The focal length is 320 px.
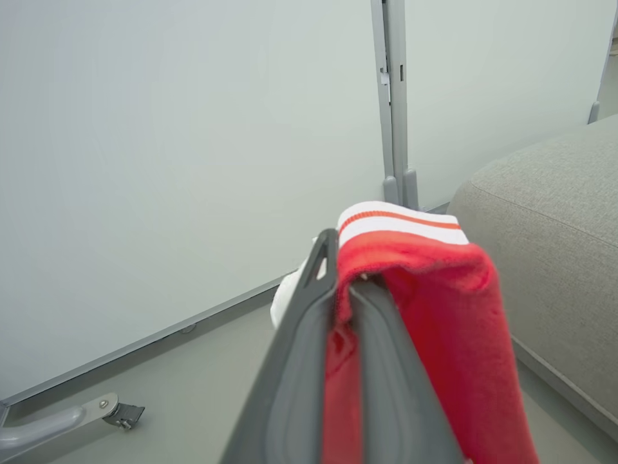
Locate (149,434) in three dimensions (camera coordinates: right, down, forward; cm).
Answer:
(-29.7, 37.9, 60.8)

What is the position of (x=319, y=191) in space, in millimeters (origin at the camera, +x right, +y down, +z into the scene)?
(27, -96, 738)

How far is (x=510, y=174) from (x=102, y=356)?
2.825 feet

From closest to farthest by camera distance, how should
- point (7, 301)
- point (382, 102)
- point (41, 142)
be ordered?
point (41, 142)
point (7, 301)
point (382, 102)

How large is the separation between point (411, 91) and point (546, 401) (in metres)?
0.684

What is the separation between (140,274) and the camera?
0.646 metres

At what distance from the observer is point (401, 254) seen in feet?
0.264

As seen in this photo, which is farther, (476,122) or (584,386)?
(476,122)

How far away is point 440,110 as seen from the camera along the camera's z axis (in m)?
0.787

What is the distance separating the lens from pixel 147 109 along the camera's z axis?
53.4 centimetres

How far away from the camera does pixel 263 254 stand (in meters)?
0.747

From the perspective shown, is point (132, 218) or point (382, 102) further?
point (382, 102)

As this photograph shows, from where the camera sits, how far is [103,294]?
63.1cm

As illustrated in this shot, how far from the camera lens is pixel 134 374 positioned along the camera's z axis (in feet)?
2.395

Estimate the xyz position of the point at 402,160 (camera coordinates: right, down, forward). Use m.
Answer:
(0.243, -0.187, 0.801)

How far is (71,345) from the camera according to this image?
2.120ft

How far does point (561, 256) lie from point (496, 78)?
666mm

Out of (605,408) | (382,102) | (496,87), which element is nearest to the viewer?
(605,408)

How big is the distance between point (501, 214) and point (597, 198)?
0.119m

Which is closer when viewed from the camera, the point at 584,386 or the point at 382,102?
the point at 584,386

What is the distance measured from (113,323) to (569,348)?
0.791 m

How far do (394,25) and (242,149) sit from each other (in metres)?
0.423

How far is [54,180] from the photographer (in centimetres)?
52.2
